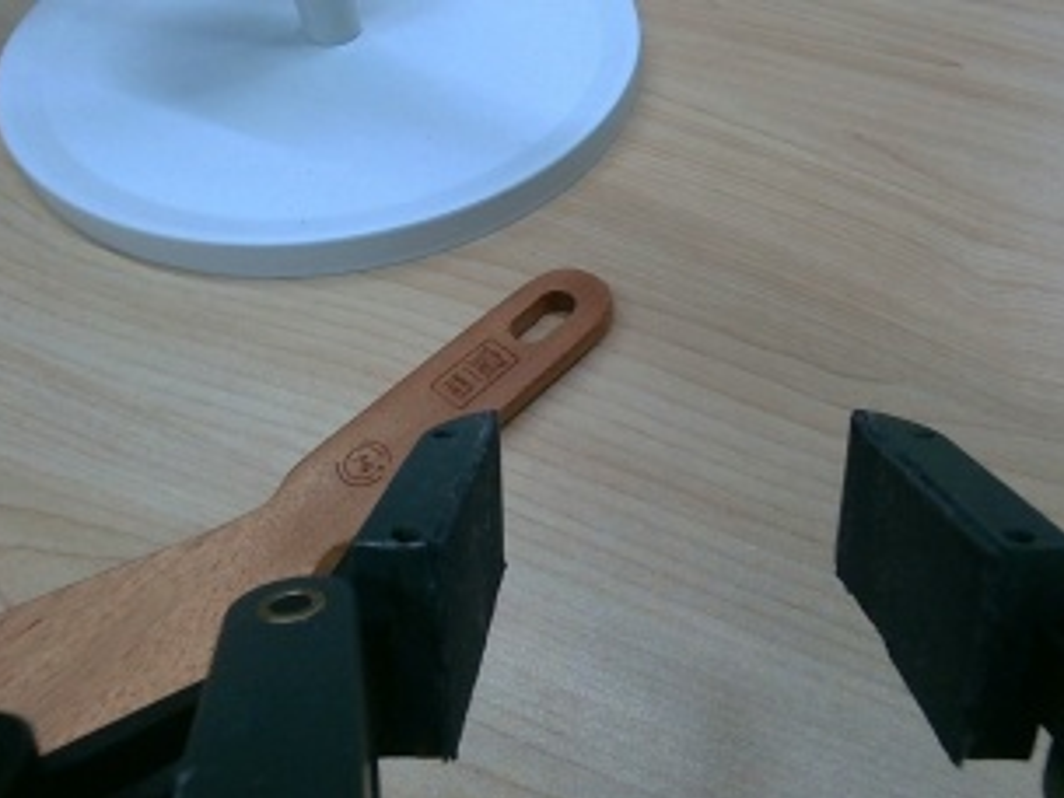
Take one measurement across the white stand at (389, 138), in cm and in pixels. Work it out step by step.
Real size: about 17.9 cm
Edges: (5, 138), (610, 138)
Apparent size = 610 - 5 = 605 px
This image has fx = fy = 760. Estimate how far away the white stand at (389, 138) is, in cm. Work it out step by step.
Depth = focal length * real size / apparent size = 760 * 17.9 / 605 = 22.5 cm
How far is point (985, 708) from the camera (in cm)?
7.3
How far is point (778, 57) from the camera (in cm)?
27.1
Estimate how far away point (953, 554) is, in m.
0.07
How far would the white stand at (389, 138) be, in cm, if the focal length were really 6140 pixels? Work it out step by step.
Depth = focal length * real size / apparent size = 6140 * 17.9 / 605 = 181.7 cm
